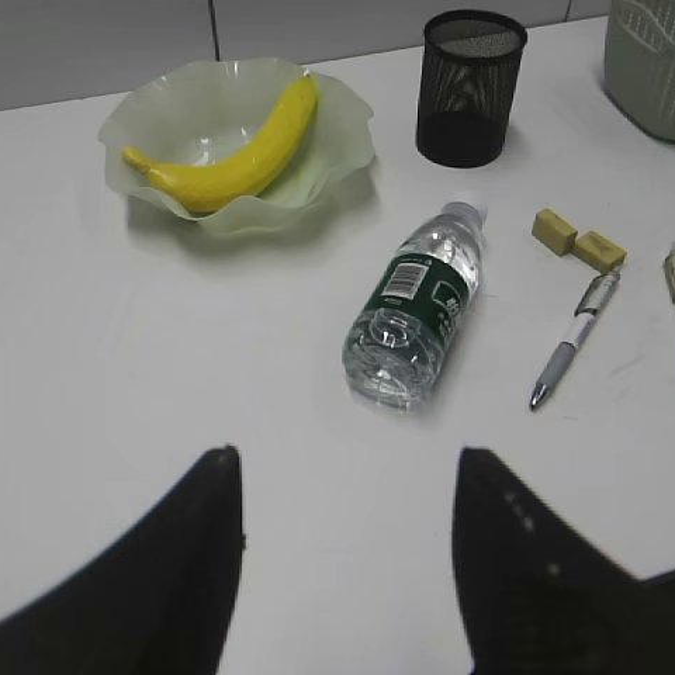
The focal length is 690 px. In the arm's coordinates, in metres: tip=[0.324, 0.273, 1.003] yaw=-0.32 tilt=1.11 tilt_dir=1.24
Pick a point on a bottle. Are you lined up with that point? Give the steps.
Bottle: pixel (401, 336)
Going straight down, the gripper lands: below the picture
Offset right in the picture ~ 0.040 m
Offset up in the picture ~ 0.199 m
Picture right, in the arm's axes = (cos(yaw), sin(yaw)) = (cos(-0.32), sin(-0.32)) = (0.949, -0.315)
Picture up, in the arm's axes = (-sin(yaw), cos(yaw)) = (0.315, 0.949)
Move = offset right * picture right + offset up * picture up = 0.040 * (0.949, -0.315) + 0.199 * (0.315, 0.949) = (0.101, 0.176) m
New position = tip + move = (0.324, 0.273) + (0.101, 0.176) = (0.425, 0.449) m
Distance to move = sqrt(0.101**2 + 0.176**2) = 0.203 m
Lined up (within 0.02 m)? 0.203 >= 0.02, so no
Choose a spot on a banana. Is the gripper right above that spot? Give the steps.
Banana: pixel (204, 189)
Going straight down, the gripper lands: below the picture
Offset right in the picture ~ -0.096 m
Offset up in the picture ~ 0.365 m
Picture right, in the arm's axes = (cos(yaw), sin(yaw)) = (cos(-0.32), sin(-0.32)) = (0.949, -0.315)
Picture up, in the arm's axes = (-sin(yaw), cos(yaw)) = (0.315, 0.949)
Move = offset right * picture right + offset up * picture up = -0.096 * (0.949, -0.315) + 0.365 * (0.315, 0.949) = (0.024, 0.377) m
New position = tip + move = (0.324, 0.273) + (0.024, 0.377) = (0.348, 0.650) m
Distance to move = sqrt(0.024**2 + 0.377**2) = 0.378 m
Lined up (within 0.02 m)? 0.378 >= 0.02, so no
